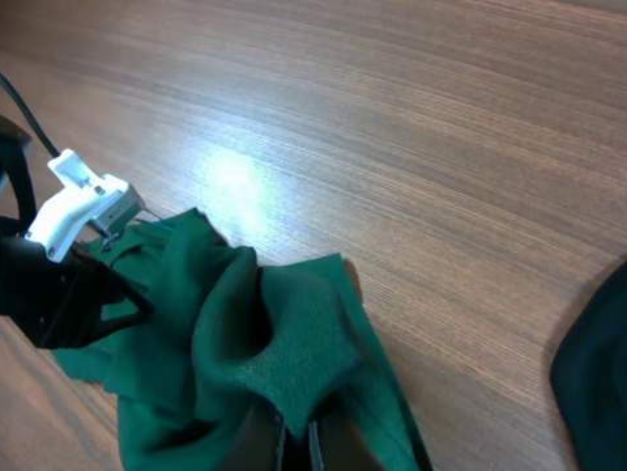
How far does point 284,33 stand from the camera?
51.9 cm

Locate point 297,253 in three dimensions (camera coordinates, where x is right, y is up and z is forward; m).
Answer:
(-0.017, -0.018, 0.443)

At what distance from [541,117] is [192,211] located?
0.371 metres

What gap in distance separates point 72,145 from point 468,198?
507mm

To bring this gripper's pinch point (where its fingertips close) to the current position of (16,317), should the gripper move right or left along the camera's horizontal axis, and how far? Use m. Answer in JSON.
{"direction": "left", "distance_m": 0.199}

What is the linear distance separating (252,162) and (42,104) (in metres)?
0.359

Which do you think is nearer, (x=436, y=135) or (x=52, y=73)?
(x=436, y=135)

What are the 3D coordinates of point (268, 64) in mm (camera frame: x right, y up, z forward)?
(-55, 208, 513)

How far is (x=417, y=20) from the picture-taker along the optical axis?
18.72 inches

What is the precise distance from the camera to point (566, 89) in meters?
0.414

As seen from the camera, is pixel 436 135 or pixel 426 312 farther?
pixel 436 135

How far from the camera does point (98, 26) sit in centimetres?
61.1

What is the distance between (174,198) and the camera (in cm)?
49.9

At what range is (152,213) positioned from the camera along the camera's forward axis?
502 millimetres

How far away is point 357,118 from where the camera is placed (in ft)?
1.523

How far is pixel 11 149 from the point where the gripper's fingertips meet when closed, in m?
0.236

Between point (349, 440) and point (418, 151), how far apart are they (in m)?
0.406

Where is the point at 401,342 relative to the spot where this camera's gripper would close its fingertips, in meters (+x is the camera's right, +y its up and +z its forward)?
(0.084, -0.064, 0.301)

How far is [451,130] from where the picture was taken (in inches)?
17.07

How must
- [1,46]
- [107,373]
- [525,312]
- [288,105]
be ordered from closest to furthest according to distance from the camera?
1. [525,312]
2. [107,373]
3. [288,105]
4. [1,46]

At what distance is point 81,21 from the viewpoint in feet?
2.043

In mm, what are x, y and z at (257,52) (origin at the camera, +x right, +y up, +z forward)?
(-69, 226, 522)

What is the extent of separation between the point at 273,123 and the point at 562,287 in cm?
33.7

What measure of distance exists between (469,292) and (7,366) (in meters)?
0.538

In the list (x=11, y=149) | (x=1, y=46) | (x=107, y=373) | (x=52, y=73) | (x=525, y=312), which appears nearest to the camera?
(x=11, y=149)

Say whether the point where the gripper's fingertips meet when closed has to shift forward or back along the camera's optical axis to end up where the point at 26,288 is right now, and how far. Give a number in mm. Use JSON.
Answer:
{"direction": "forward", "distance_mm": 176}

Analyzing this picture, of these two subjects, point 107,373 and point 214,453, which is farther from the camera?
point 107,373
